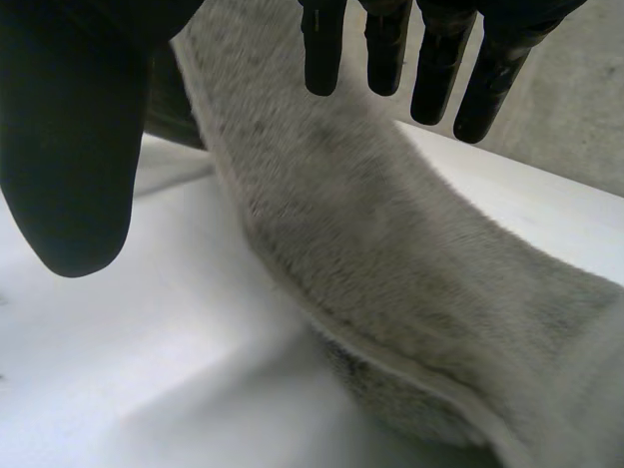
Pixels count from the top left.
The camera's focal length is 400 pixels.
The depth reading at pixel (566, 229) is 44 cm.
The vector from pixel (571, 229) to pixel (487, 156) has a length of 22 cm.
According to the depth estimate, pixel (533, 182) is 56 cm from the camera.
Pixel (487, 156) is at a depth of 63 cm.
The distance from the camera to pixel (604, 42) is 52 cm.
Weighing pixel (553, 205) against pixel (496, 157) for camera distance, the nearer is pixel (553, 205).
